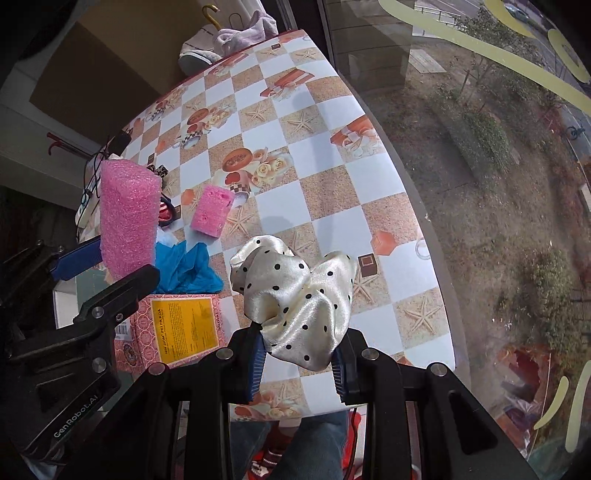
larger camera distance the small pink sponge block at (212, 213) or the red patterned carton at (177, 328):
small pink sponge block
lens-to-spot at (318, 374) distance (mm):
253
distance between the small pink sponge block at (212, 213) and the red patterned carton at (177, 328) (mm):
164
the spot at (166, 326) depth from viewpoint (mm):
191
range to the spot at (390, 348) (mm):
240
